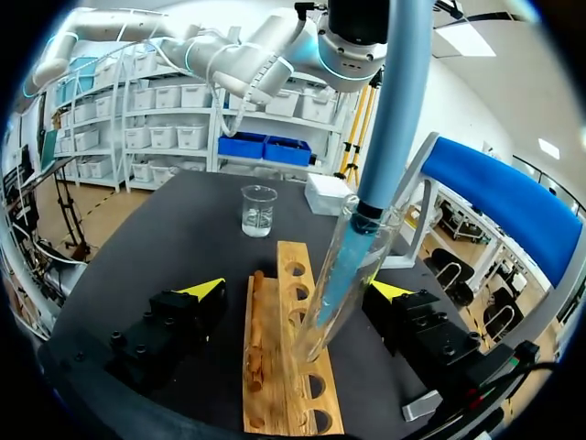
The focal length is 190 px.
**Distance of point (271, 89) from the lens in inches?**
around 9.7 in

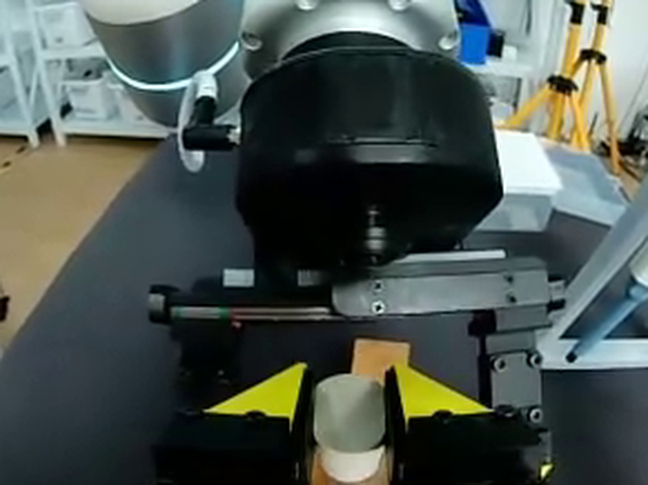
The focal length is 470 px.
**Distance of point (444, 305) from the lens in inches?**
around 5.8 in

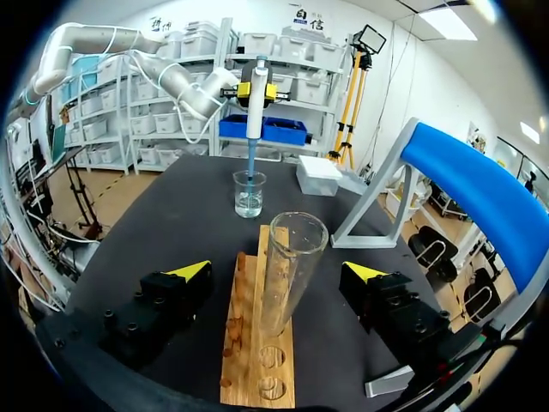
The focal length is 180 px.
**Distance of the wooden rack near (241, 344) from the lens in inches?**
around 6.2 in

